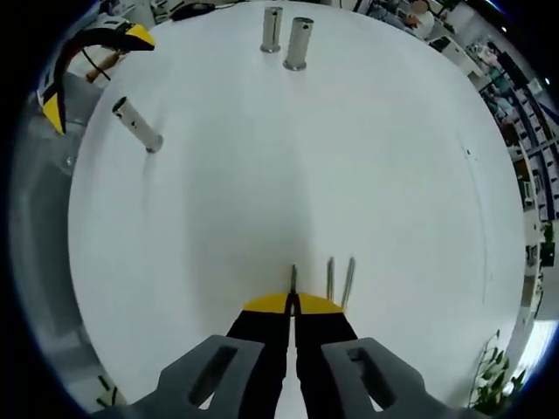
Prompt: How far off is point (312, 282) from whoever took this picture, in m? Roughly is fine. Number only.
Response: 0.12

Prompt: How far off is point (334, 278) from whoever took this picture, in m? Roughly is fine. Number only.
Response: 0.13

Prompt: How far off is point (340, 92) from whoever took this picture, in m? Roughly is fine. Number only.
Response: 0.16

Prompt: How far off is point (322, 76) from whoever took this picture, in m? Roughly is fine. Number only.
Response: 0.16

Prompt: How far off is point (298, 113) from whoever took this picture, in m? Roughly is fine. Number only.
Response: 0.15

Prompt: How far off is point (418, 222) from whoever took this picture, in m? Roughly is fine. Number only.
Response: 0.14

